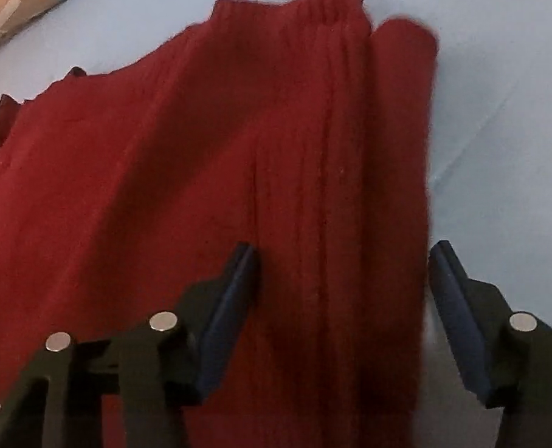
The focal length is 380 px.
**What's farther from the viewpoint: the point at [491, 373] or the point at [296, 264]?**
The point at [296, 264]

**Would you say the point at [282, 124] or the point at [523, 357] is farther from the camera?**
The point at [282, 124]

**For this photo, is the point at [519, 320] or the point at [469, 397] closer to the camera?**
The point at [519, 320]

**What depth would a depth sensor at the camera report for the point at [137, 345]?**
7.7 centimetres

**Distance from the point at [137, 345] to the point at [296, 264]?**
5.6 centimetres

